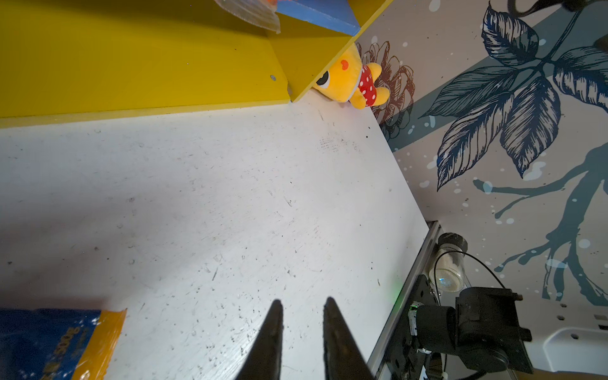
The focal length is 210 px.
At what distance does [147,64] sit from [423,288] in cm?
53.9

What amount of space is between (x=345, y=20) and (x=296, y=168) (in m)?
0.18

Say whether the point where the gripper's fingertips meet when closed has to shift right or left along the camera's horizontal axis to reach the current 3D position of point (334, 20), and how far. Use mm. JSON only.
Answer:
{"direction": "right", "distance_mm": 34}

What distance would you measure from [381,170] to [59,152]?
1.601 feet

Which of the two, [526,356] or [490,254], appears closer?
[526,356]

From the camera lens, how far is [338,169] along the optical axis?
0.39 metres

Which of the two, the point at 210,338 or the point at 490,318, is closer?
the point at 210,338

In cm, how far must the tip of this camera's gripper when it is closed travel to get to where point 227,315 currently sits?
14.4

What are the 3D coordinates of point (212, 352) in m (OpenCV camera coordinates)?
(-0.079, 0.136, 0.186)

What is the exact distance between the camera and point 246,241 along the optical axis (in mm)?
237

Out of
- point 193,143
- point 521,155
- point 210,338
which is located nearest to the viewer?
point 210,338

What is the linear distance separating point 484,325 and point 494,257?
1.224ft

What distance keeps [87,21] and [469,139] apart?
66.6 cm

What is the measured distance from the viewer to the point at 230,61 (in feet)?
0.94

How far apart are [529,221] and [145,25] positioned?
2.482 ft

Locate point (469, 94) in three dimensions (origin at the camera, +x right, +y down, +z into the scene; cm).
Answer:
(37.3, -18.9, 47.8)

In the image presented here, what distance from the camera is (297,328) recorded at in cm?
24.2

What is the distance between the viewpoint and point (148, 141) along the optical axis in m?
0.20

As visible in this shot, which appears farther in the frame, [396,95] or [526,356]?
[396,95]

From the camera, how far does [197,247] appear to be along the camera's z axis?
20.4 cm

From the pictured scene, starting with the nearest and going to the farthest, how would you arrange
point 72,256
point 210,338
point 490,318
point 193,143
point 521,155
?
point 72,256 → point 210,338 → point 193,143 → point 490,318 → point 521,155

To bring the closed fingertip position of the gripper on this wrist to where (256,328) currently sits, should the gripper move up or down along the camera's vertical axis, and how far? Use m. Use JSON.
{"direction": "down", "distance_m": 0.084}

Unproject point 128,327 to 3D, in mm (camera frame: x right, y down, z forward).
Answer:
(-130, 99, 158)

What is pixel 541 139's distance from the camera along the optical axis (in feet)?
1.40

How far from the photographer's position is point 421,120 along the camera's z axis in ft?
1.82

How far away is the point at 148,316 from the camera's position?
0.549 feet

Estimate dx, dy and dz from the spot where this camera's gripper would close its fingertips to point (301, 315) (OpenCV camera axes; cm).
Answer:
(-0.1, 9.1, 15.6)
